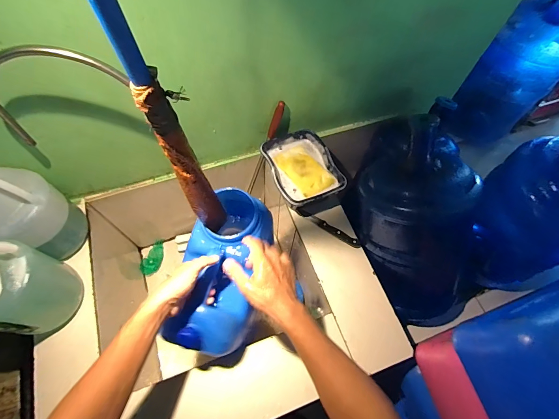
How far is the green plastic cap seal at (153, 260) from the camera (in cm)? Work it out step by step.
Endpoints: (163, 241), (139, 268)
Actual size ≈ 12.9 cm
Size in the image = √((163 - 139)² + (268 - 241)²) = 36 px
Focal length ≈ 300 px
Distance from the camera = focal length · actual size / size in the image = 300 · 12.9 / 36 = 107.5 cm
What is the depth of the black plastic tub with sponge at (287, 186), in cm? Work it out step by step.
Endpoints: (285, 135), (331, 209)
Actual size ≈ 22.7 cm
Size in the image = √((331 - 285)² + (209 - 135)²) = 87 px
Distance from the camera = focal length · actual size / size in the image = 300 · 22.7 / 87 = 78.3 cm
